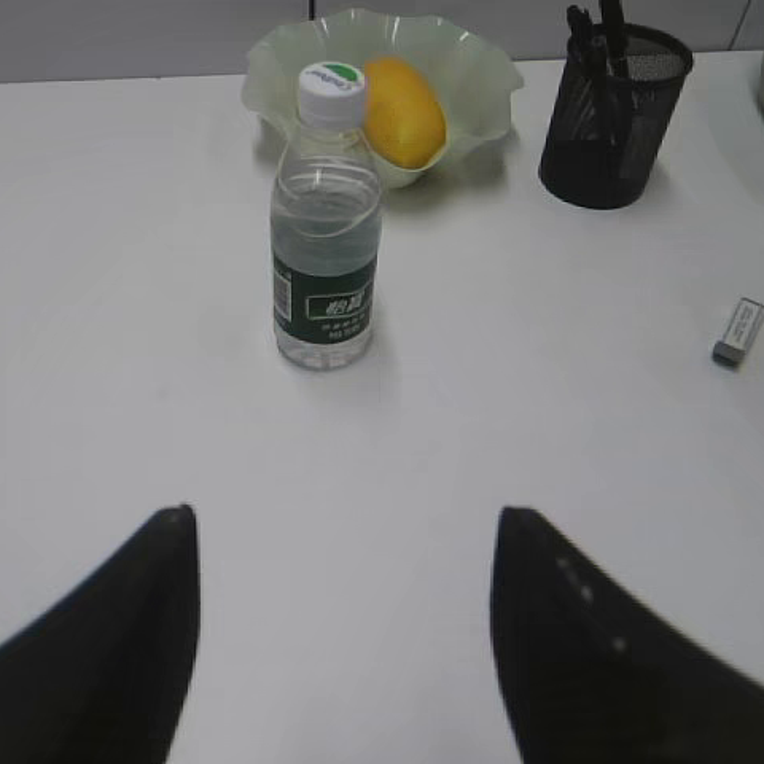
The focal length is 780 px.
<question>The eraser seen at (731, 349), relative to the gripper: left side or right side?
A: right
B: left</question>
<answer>A</answer>
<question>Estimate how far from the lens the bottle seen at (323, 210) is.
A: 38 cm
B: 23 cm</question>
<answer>A</answer>
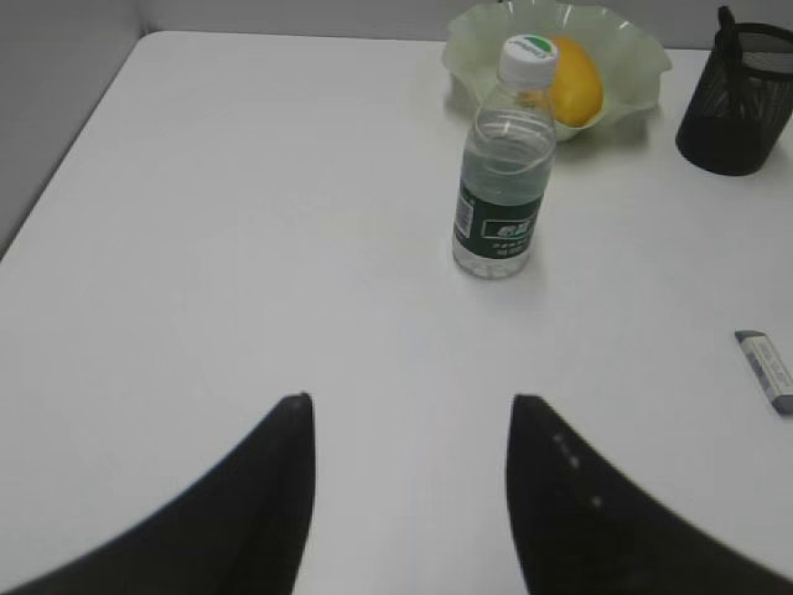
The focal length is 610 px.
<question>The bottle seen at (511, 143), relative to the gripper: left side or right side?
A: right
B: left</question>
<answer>A</answer>
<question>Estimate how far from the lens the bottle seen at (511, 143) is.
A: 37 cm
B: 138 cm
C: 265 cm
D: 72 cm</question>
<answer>A</answer>
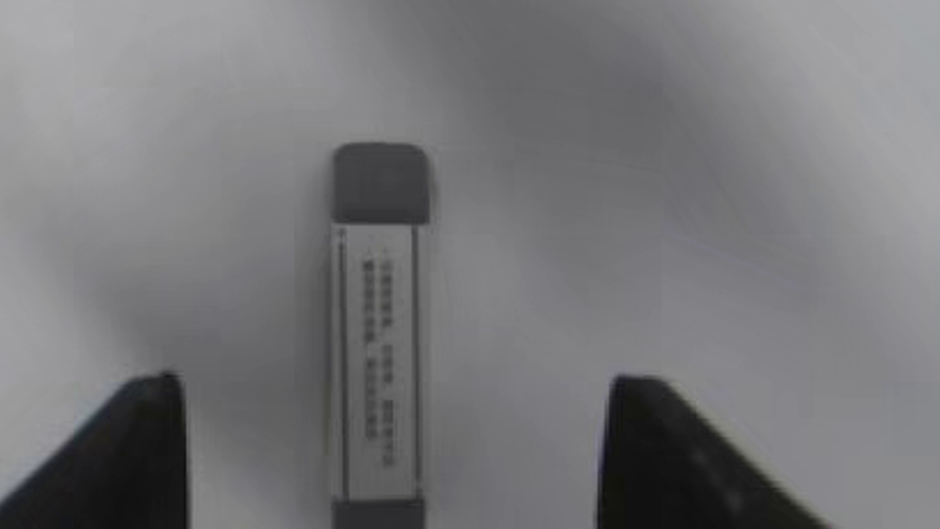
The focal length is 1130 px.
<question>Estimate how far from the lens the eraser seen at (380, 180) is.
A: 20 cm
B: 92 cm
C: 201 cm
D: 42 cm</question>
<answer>A</answer>
